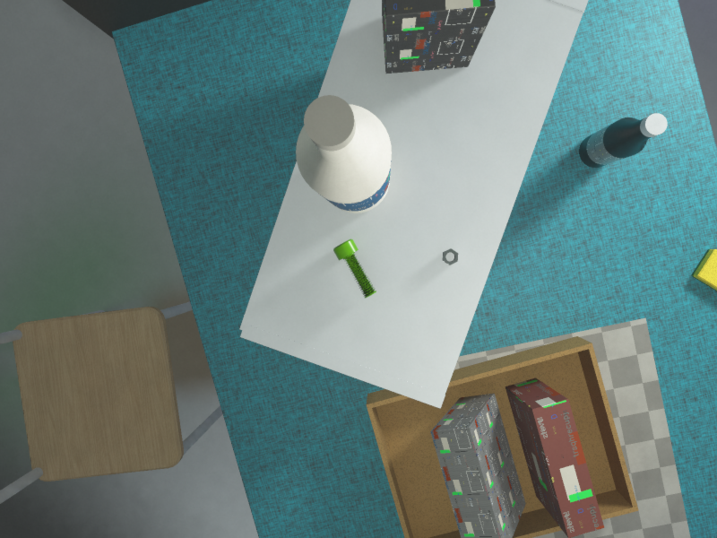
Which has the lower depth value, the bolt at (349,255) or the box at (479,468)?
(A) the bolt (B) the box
A
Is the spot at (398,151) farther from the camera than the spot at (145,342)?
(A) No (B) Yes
A
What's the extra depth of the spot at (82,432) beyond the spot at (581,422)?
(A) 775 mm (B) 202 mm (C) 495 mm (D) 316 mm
C
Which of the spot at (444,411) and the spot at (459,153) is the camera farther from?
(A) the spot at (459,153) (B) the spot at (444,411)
B
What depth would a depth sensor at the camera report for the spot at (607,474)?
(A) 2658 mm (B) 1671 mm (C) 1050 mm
C
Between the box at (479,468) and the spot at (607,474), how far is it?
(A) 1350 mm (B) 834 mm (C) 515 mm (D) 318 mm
D
